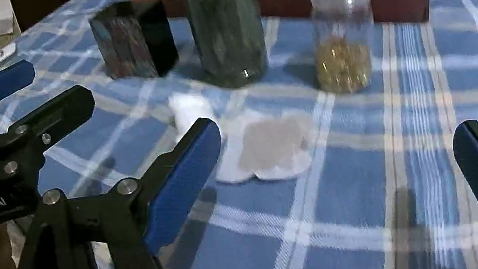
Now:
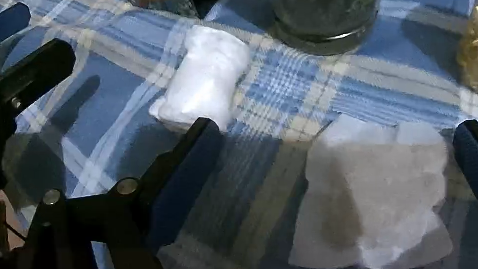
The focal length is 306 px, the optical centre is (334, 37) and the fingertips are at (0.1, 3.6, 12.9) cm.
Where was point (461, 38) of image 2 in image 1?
[316, 65]
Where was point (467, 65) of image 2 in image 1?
[321, 78]
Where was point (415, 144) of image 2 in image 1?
[288, 119]
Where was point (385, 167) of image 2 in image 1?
[271, 131]
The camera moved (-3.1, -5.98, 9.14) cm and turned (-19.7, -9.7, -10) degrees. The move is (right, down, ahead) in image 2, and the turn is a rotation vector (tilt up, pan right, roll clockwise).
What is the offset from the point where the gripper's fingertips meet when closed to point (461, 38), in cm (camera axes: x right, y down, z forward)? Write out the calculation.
In image 1: (316, 65)
Lens distortion: too large to triangulate
Depth by eye ~ 14.9 cm
Right of the camera ~ 6.6 cm
Down from the camera ~ 0.1 cm
From the fingertips = (right, down, depth) - fingertips = (6.6, 0.1, 14.9) - (0.1, 3.6, 12.9) = (6.5, -3.5, 2.0) cm
Between the fingers? no
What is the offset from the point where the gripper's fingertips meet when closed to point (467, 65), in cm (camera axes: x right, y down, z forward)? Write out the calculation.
In image 1: (321, 78)
Lens distortion: large, but it mostly cancels out here
Without the rotation = (321, 78) rotated by (19.7, 9.7, 10) degrees = (376, -27)
Shift in y = -27 - 65 = -92 px
Pixels from centre = -27 - 37 = -64 px
Depth = (focal length * move down - pixels from centre * move ahead) / shift = (306 * (-5.98) - (-64) * 9.14) / (-92) = (-1829.88 - (-584.96)) / (-92) = -1244.92 / (-92) = 13.5 cm
Right of the camera ~ 6.3 cm
Down from the camera ~ 1.3 cm
From the fingertips = (right, down, depth) - fingertips = (6.3, 1.3, 13.5) - (0.1, 3.6, 12.9) = (6.2, -2.3, 0.6) cm
Between the fingers? no
